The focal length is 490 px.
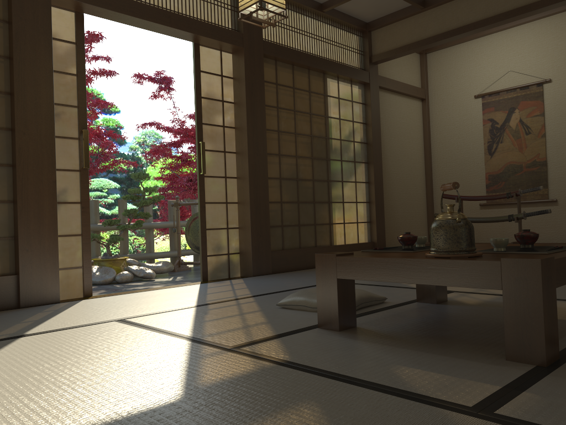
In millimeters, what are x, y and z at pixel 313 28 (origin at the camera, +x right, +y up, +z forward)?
(352, 2110, 5627)

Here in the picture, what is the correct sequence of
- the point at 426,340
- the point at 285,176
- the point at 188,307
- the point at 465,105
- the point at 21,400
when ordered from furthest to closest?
1. the point at 465,105
2. the point at 285,176
3. the point at 188,307
4. the point at 426,340
5. the point at 21,400

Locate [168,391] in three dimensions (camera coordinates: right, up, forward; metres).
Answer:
(-0.35, -0.55, 1.50)

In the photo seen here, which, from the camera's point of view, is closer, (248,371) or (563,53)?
(248,371)

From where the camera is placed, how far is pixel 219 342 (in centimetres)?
210

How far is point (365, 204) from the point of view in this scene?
616 centimetres

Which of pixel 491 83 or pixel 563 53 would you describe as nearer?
pixel 563 53

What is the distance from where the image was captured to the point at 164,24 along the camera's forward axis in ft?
13.7

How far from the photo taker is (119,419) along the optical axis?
4.25 ft

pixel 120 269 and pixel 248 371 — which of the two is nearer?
pixel 248 371

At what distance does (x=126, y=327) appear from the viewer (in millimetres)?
2509

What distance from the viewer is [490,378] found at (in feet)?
4.94

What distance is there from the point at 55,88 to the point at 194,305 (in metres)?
2.03

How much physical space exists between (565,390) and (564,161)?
532cm

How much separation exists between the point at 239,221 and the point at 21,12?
8.16 feet

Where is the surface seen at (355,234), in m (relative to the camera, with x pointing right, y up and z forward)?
(0.89, -0.27, 5.99)

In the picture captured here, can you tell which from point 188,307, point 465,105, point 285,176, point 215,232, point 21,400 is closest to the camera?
point 21,400

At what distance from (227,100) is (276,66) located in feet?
2.36

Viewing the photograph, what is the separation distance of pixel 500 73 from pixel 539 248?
502 centimetres

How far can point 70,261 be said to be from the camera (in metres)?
3.75

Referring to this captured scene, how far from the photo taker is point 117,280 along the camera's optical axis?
18.1ft

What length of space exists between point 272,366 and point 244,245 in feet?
10.2

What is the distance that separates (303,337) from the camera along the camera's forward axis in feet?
6.98
